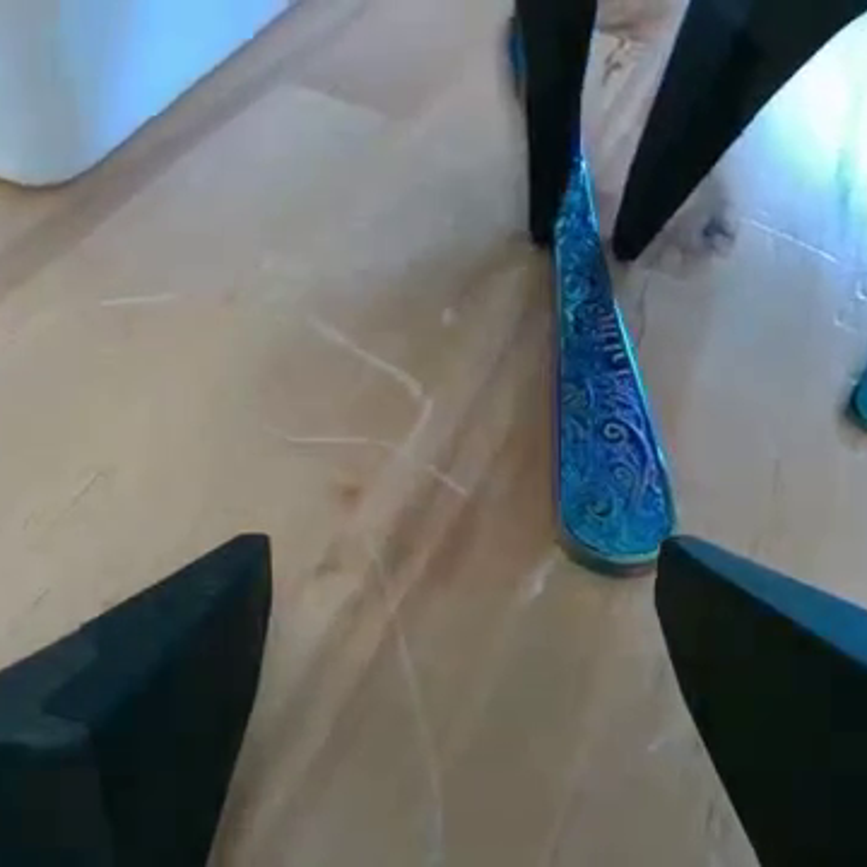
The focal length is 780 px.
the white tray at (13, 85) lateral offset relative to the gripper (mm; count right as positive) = -85
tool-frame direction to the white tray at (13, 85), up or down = up
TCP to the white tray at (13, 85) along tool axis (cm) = 7.8
